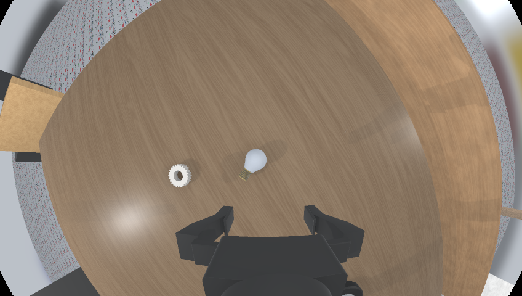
The in-plane displacement between the gripper axis and the gear @ <175, 177> amounts to 137 mm left and 10 mm up.
In my own camera frame, to point at the bulb @ <253, 163> I have to go up.
The gripper is lined up with point <352, 280> once it moves 165 mm right and 196 mm down.
The separation between the fingertips and point <367, 58> measures 312 mm.
